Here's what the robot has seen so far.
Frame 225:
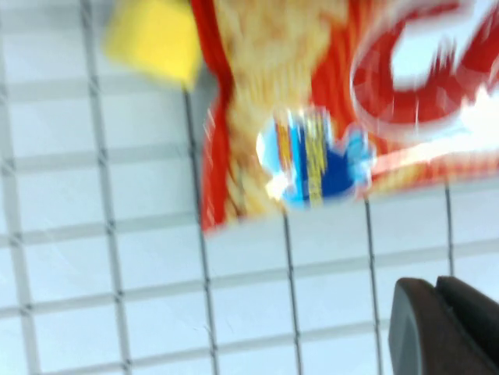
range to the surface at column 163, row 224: 10.2 in
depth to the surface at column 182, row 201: 10.3 in
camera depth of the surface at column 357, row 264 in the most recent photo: 11.0 in
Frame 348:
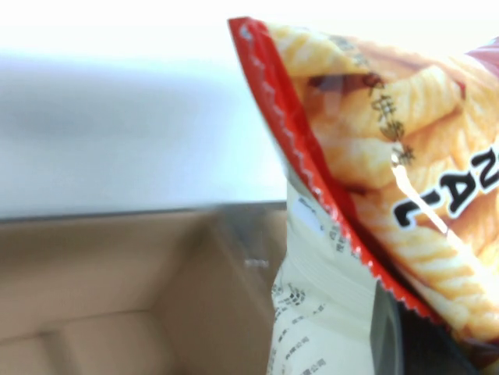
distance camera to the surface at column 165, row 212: 14.9 in
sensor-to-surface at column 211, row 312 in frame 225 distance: 10.6 in
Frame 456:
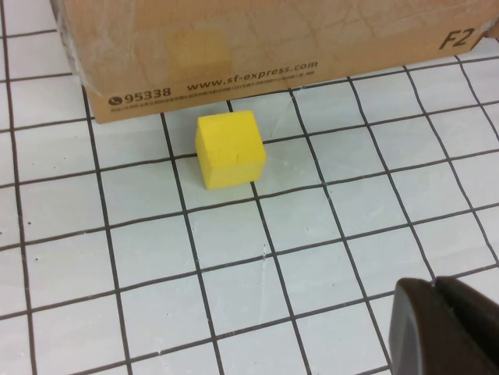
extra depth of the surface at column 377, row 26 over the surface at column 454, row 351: 9.7 in
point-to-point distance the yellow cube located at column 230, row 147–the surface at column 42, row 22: 7.8 in
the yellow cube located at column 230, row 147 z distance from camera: 11.7 in
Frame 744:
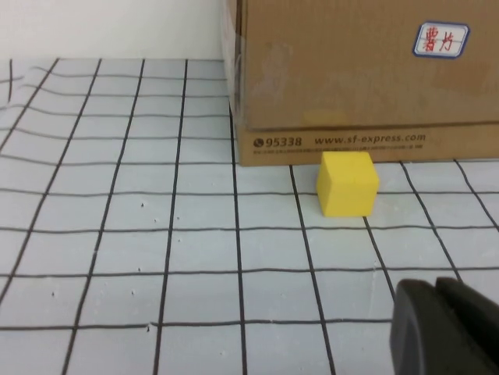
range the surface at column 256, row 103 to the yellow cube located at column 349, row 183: 3.7 in
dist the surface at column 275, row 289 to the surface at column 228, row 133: 7.8 in
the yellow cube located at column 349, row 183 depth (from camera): 13.8 in
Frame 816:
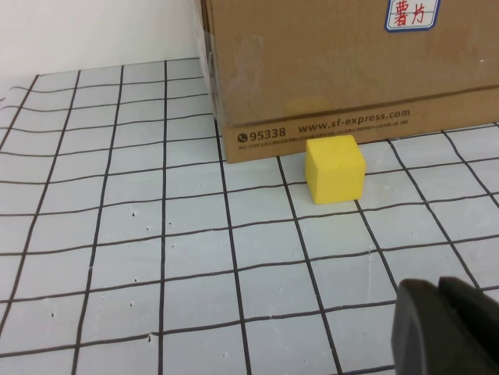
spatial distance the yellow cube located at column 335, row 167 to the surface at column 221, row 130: 4.1 in
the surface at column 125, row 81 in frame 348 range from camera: 11.1 in
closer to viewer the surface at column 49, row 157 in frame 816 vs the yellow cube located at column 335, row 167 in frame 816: the yellow cube located at column 335, row 167 in frame 816
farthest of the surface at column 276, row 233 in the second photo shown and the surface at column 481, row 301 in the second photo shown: the surface at column 276, row 233 in the second photo shown
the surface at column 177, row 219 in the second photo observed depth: 14.7 in
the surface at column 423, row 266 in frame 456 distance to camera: 12.6 in
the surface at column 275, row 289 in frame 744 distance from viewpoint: 12.4 in
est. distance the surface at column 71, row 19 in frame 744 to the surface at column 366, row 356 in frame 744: 19.2 in
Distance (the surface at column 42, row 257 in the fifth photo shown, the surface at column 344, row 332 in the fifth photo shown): 8.7 in
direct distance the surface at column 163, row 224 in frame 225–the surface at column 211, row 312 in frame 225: 2.3 in
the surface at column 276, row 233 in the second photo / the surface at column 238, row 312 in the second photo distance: 2.9 in
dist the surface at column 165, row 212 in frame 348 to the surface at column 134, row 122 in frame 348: 3.7 in
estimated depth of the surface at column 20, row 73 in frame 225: 9.7 in
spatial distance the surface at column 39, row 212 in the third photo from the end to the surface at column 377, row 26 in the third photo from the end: 10.1 in
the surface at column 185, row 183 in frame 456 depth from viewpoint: 12.8 in
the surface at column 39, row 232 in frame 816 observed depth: 14.5 in
